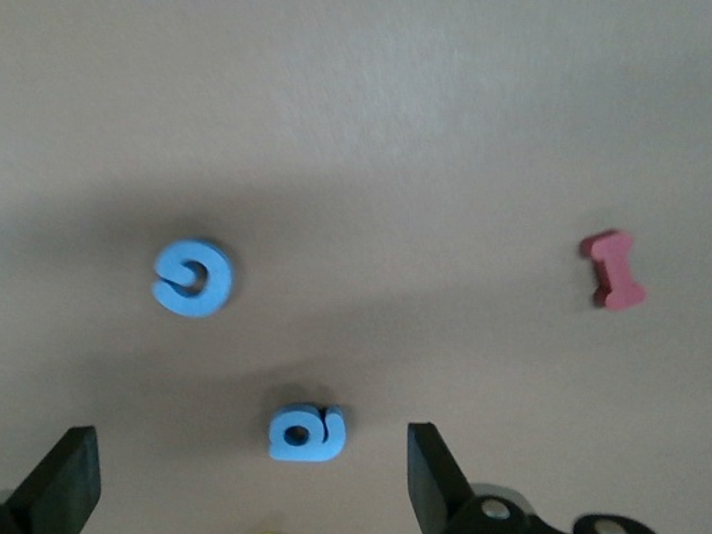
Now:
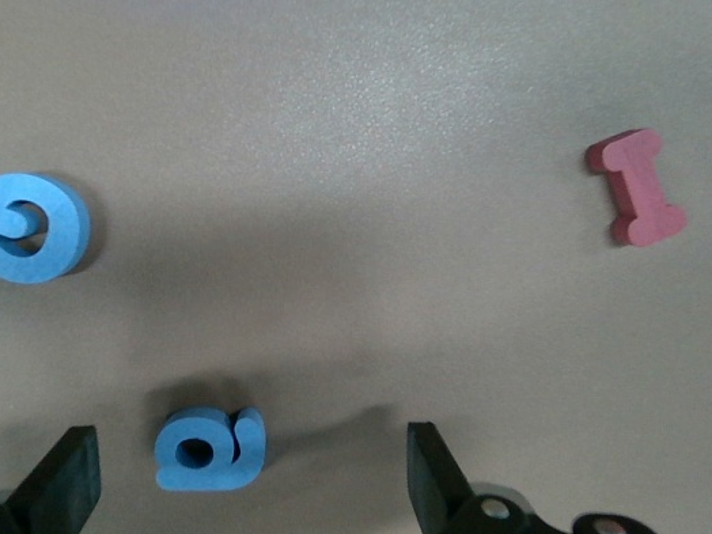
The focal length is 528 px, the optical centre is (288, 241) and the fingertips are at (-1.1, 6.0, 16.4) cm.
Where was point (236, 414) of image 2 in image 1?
[325, 410]
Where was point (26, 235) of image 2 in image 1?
[192, 283]
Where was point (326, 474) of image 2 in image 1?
[385, 453]
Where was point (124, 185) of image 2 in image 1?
[259, 254]
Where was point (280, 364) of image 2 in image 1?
[357, 377]
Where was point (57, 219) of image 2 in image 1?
[215, 274]
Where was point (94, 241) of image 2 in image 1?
[235, 288]
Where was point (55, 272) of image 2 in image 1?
[209, 309]
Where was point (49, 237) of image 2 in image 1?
[209, 286]
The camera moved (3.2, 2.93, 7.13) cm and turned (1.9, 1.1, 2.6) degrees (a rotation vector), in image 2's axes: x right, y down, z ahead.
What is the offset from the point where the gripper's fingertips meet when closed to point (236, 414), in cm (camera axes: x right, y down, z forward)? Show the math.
In image 1: (325, 410)
Lens distortion: small
Corrected for the turn = (325, 410) rotated by (-1.9, -1.1, -2.6) degrees = (323, 428)
Parallax in x = 323 - 236 = 87 px
Pixels from centre = 323 - 288 = 35 px
Depth = (focal length * move right - pixels from centre * move ahead) / parallax = (528 * 3.2 - 35 * 7.13) / 87 = (1689.6 - 249.55) / 87 = 1440.05 / 87 = 16.6 cm
Right of the camera = (x - centre x) * depth / focal length = (236 - 288) * 16.6 / 528 = -1.6 cm
Down from the camera = (y - centre y) * depth / focal length = (414 - 241) * 16.6 / 528 = 5.4 cm
Offset = (right, down, depth) - fingertips = (-1.6, 5.4, 16.6) - (-1.1, 6.0, 16.4) = (-0.5, -0.6, 0.2) cm
If I closed now, would that point be between the fingertips? yes
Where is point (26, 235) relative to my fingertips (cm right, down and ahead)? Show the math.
In image 1: (192, 283)
Lens distortion: small
Corrected for the turn = (192, 283) rotated by (-1.9, -1.1, -2.6) degrees = (184, 305)
Parallax in x = 184 - 26 = 158 px
Pixels from centre = 184 - 288 = -104 px
Depth = (focal length * move right - pixels from centre * move ahead) / parallax = (528 * 3.2 - (-104) * 7.13) / 158 = (1689.6 - (-741.52)) / 158 = 2431.12 / 158 = 15.4 cm
Right of the camera = (x - centre x) * depth / focal length = (26 - 288) * 15.4 / 528 = -7.6 cm
Down from the camera = (y - centre y) * depth / focal length = (235 - 241) * 15.4 / 528 = -0.2 cm
Offset = (right, down, depth) - fingertips = (-7.6, -0.2, 15.4) - (-1.1, 6.0, 16.4) = (-6.5, -6.2, -1.0) cm
If I closed now, would that point be between the fingertips? no
